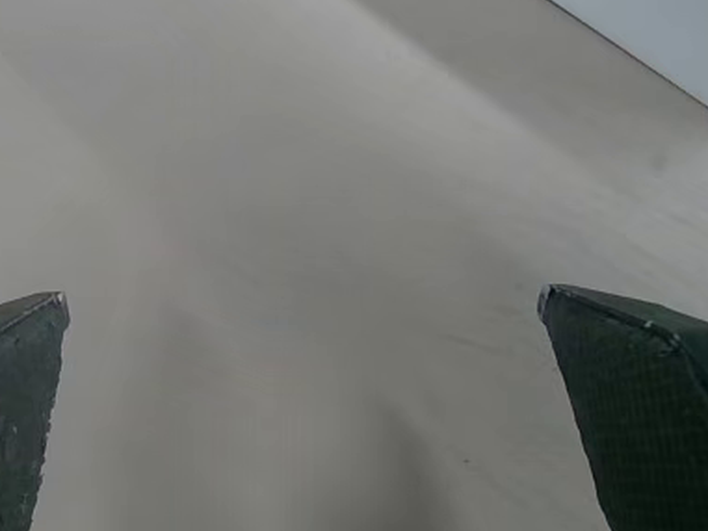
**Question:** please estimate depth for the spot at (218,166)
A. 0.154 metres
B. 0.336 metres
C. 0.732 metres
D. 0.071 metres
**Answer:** A

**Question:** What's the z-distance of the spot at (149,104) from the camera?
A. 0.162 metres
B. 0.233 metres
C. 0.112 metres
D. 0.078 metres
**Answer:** A

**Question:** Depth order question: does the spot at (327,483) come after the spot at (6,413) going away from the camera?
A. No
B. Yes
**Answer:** B

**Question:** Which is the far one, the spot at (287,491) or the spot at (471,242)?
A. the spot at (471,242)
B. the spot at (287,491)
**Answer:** A

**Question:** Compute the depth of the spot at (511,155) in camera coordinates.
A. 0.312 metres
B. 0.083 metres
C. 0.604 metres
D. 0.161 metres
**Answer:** D

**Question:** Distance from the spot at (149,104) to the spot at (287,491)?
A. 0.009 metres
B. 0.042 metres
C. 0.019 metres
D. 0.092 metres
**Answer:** D

